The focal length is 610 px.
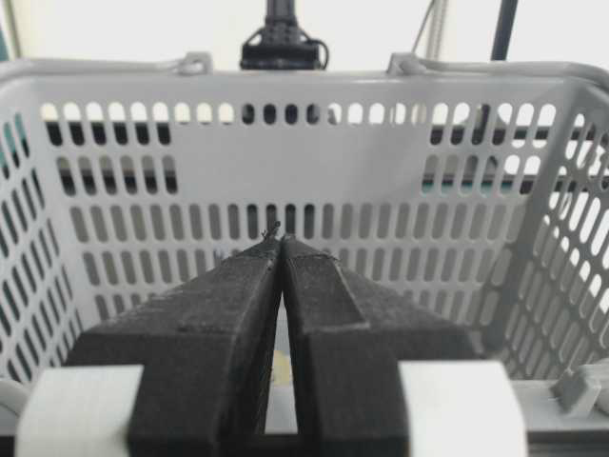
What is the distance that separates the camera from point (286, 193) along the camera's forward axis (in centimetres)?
49.1

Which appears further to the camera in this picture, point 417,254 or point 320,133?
point 417,254

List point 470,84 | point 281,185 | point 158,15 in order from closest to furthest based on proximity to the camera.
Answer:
point 470,84
point 281,185
point 158,15

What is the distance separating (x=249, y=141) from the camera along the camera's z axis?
1.524ft

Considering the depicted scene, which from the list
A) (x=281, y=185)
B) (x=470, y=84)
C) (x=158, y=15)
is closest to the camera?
(x=470, y=84)

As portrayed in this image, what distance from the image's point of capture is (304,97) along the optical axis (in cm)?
43.1

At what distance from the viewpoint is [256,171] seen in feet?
1.57

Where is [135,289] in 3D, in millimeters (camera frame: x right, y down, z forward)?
(-139, 57, 532)

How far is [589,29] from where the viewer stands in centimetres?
101.3

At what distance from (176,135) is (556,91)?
280 mm

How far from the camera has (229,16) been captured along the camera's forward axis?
1008mm

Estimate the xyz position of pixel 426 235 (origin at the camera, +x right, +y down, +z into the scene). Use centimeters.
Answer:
(11.4, 1.0, 51.9)

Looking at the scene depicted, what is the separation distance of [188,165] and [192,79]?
0.261 ft

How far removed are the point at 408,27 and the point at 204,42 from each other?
34.8 cm

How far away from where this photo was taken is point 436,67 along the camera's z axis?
427 millimetres

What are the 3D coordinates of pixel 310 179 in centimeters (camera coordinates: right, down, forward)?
(1.4, -3.6, 48.5)

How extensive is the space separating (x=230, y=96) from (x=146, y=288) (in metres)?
0.20

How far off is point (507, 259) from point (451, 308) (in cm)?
6.9

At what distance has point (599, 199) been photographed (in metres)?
0.42

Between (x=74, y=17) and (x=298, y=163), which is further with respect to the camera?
(x=74, y=17)

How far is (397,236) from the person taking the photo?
1.741 feet

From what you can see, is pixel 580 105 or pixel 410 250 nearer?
pixel 580 105

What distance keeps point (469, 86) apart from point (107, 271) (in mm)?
344
